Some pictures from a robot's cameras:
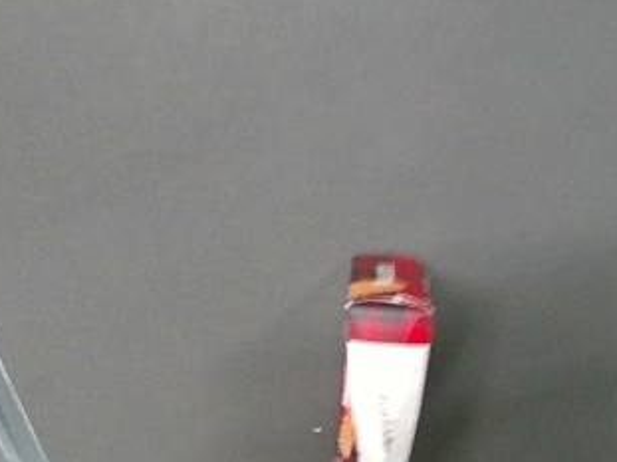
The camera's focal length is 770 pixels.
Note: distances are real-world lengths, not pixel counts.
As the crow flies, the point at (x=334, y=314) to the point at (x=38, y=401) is 21.2 cm.
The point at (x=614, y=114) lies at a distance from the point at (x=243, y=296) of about 24.2 cm.
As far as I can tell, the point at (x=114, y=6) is 45.9 cm from the camera.
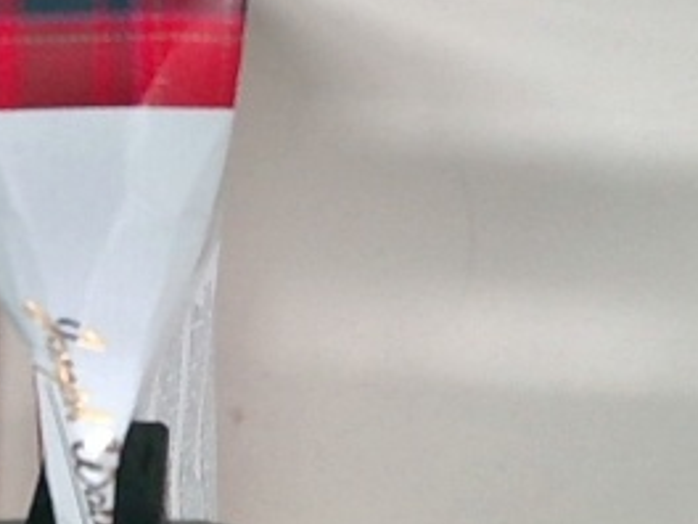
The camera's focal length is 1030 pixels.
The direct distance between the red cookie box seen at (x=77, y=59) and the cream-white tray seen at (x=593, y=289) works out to 16.8 cm.
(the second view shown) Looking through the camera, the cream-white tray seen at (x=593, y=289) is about 26.6 cm away.
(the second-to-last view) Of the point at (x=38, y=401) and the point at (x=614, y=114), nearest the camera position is the point at (x=614, y=114).
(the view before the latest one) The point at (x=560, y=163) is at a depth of 44.4 cm.
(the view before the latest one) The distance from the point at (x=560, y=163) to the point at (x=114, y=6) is 27.7 cm.
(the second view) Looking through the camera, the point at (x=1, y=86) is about 12.9 cm away.
